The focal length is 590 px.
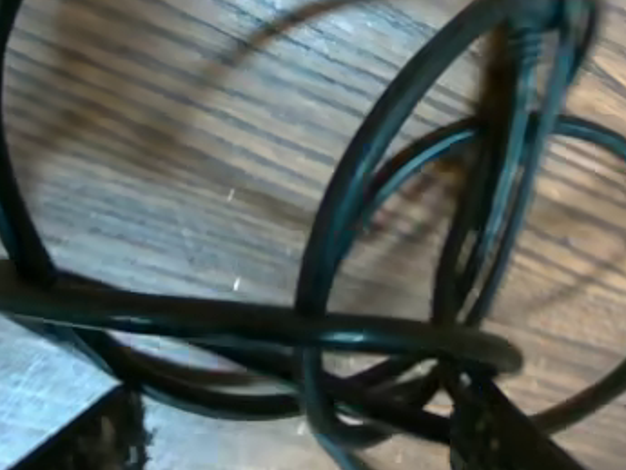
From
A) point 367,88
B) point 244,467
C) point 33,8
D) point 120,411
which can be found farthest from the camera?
point 244,467

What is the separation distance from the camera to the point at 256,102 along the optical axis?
5.02 inches

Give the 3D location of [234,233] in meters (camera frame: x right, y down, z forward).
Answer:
(-0.018, -0.001, 0.138)

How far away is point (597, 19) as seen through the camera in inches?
5.37

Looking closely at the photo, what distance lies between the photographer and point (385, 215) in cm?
14.4

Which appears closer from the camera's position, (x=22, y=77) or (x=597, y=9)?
(x=22, y=77)

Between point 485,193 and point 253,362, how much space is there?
2.70 inches

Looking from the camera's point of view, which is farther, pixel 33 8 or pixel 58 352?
pixel 58 352

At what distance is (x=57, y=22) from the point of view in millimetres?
113

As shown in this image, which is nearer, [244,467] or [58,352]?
[58,352]

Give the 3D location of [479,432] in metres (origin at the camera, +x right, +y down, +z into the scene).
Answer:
(0.024, 0.028, 0.085)

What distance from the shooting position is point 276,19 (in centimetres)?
12.2

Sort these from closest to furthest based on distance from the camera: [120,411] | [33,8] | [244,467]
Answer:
[120,411], [33,8], [244,467]

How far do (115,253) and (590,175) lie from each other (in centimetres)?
12.0

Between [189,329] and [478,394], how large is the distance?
1.91 inches

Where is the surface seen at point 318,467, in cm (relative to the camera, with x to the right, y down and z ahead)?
(0.1, 6.5, 16.9)

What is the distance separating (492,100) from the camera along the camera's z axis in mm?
140

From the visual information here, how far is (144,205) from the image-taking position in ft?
0.43

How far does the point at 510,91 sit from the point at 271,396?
0.10 m

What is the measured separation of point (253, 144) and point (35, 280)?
0.173 feet

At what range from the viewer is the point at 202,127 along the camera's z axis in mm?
127

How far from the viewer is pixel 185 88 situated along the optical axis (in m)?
0.12

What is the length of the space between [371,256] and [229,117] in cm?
4.9
